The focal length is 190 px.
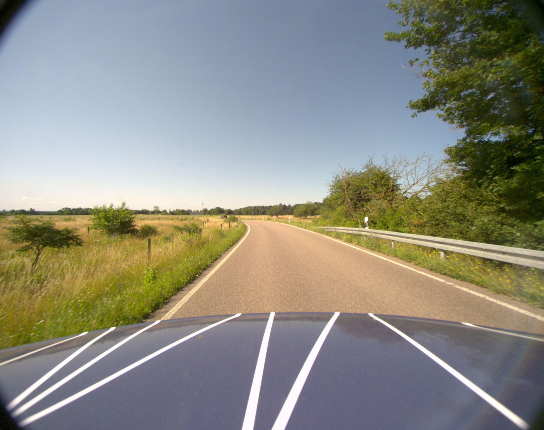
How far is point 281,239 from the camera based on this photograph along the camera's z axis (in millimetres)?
12842

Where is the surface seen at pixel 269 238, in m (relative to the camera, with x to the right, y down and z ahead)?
(-0.24, 1.49, 13.42)

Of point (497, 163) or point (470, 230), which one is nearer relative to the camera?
point (497, 163)

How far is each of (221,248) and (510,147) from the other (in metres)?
10.6

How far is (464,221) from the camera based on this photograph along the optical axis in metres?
6.88

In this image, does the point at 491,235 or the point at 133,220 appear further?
the point at 133,220

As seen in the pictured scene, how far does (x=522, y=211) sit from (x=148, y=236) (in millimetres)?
24172

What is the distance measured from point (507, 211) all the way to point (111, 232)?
81.5 ft

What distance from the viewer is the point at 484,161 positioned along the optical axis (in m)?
5.77

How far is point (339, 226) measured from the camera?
17.0 metres

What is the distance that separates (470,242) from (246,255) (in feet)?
25.7

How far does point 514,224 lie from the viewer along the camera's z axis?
5285 mm

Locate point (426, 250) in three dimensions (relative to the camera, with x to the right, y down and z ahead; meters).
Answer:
(4.34, 0.94, 5.39)

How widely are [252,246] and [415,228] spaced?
7.90 m

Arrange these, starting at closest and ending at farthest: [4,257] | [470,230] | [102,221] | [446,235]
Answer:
[470,230] < [446,235] < [4,257] < [102,221]

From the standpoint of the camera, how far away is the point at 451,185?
8455 millimetres

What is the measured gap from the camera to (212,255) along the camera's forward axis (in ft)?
26.1

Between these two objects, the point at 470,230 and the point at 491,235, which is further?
the point at 470,230

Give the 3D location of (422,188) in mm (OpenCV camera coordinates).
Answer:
(8777, -1709, 11235)

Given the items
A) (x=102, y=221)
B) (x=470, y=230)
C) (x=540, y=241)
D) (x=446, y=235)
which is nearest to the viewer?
(x=540, y=241)

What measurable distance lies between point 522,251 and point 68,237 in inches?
583

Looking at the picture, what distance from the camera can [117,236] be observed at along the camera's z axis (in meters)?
17.7

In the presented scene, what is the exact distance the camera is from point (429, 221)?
26.8 ft
